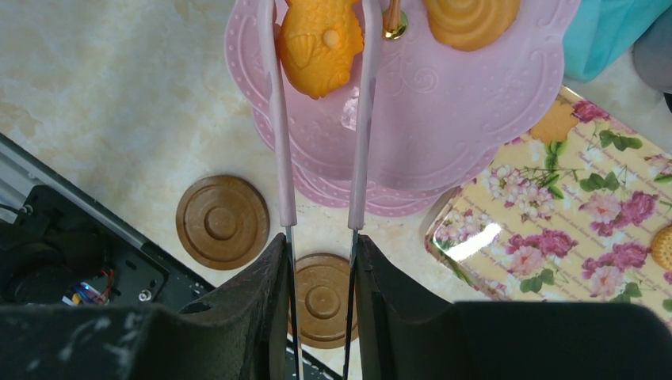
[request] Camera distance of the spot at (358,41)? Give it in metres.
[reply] About 0.129 metres
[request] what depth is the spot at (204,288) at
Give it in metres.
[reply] About 0.411 metres
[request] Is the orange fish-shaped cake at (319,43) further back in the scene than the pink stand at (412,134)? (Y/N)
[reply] N
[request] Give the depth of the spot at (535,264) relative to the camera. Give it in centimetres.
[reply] About 35.8 centimetres
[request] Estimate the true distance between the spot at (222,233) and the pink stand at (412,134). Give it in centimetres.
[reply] About 29.6 centimetres
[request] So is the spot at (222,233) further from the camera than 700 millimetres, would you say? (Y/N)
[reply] N
